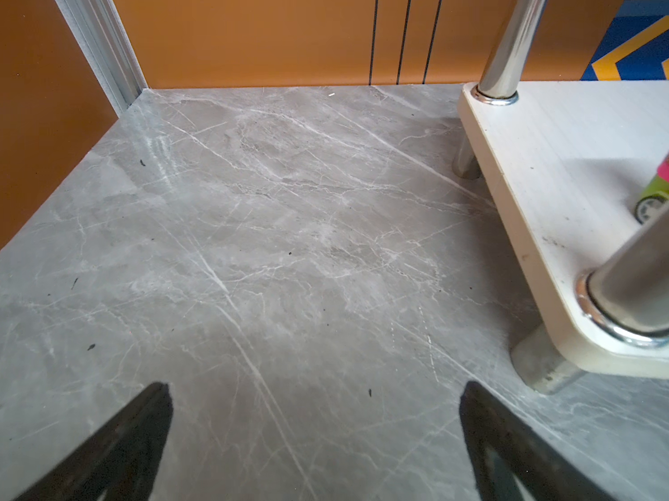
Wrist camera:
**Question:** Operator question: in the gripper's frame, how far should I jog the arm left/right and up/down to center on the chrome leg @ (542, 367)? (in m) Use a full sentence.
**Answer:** The gripper should go 0.108 m to the right and 0.033 m down.

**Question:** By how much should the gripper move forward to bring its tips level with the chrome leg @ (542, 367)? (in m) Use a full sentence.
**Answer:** In the pointing direction, the distance still to close between the jaws and the chrome leg @ (542, 367) is 0.037 m.

